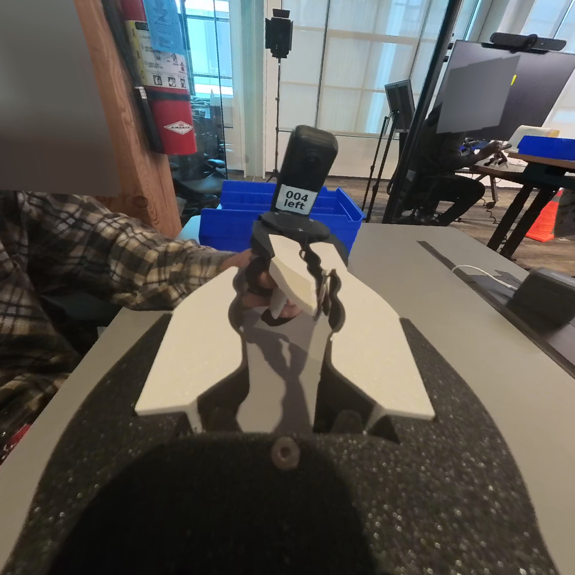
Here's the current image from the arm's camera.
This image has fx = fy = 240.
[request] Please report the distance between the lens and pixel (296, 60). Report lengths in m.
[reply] around 3.881 metres
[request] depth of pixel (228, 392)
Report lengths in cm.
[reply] around 6.8 centimetres
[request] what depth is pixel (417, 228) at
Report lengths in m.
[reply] around 0.687 metres
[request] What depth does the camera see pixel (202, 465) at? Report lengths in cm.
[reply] around 4.7 centimetres
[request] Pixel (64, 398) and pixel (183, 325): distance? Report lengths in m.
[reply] around 0.250 metres
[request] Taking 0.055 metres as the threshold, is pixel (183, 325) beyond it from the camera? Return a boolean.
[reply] true
